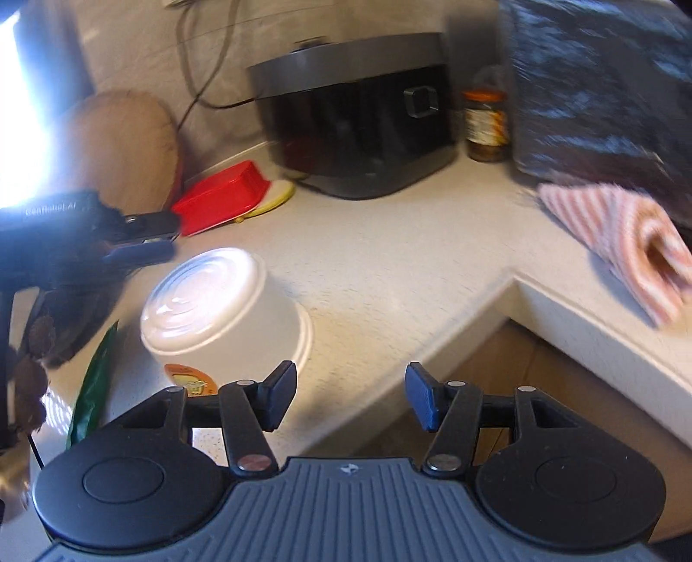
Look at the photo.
### Estimate depth: the spot at (537, 395). I need it in cm. Roughly is fine. Write numbers in words.
Eight centimetres.

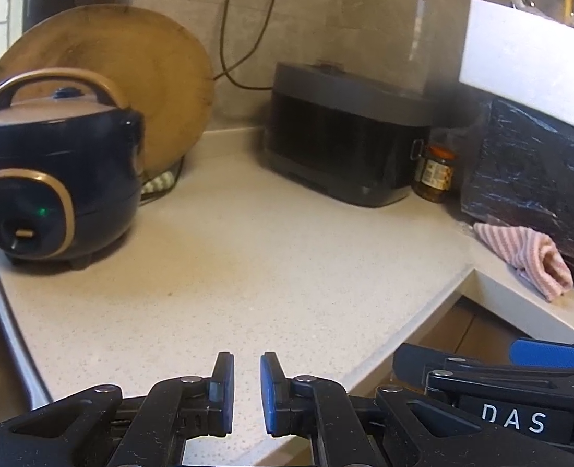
### Estimate depth: the spot at (562, 279). I need it in cm. Roughly is fine. Write numbers in words.
Fifty-six centimetres.

